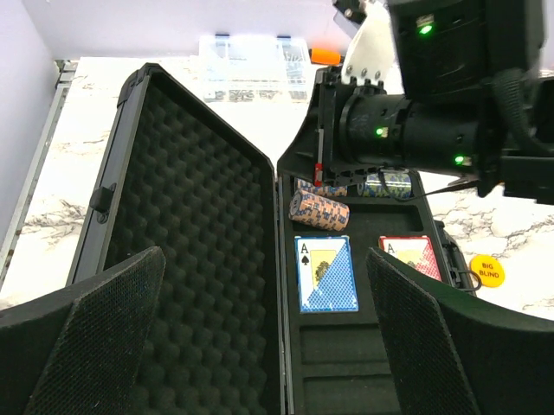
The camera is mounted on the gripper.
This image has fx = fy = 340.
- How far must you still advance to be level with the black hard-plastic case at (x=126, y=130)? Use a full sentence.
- The remaining forward travel before the fingers are even with the black hard-plastic case at (x=126, y=130) is 15.1 cm.
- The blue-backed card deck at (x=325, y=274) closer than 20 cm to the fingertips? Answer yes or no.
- No.
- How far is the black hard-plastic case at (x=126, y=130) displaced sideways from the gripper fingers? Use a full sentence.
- The left/right displacement of the black hard-plastic case at (x=126, y=130) relative to the tool tip is 12.1 cm left.
